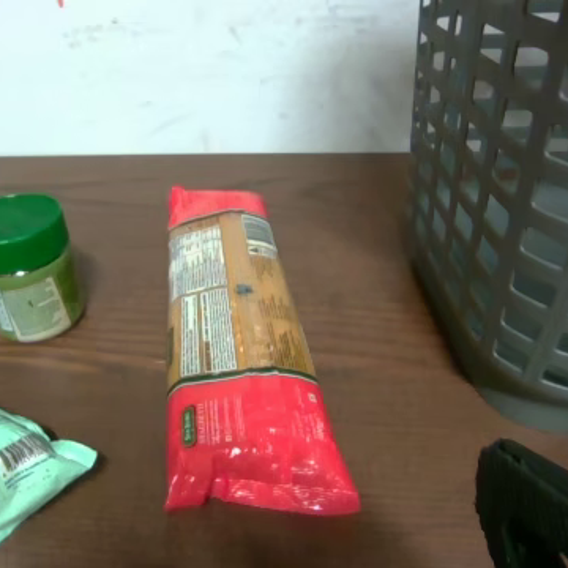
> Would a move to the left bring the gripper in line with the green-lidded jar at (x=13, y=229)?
yes
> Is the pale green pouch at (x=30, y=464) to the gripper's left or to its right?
Easy: left.
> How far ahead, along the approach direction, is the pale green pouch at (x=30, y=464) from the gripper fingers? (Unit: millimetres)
107mm ahead.
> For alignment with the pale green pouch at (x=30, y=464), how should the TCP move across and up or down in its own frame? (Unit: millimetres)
Move the gripper 91mm left and 109mm down.
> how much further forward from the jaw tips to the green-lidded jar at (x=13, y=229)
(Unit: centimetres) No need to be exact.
It's 23cm.
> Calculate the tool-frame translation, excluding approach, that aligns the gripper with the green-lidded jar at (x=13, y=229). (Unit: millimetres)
It's 132mm left and 37mm down.
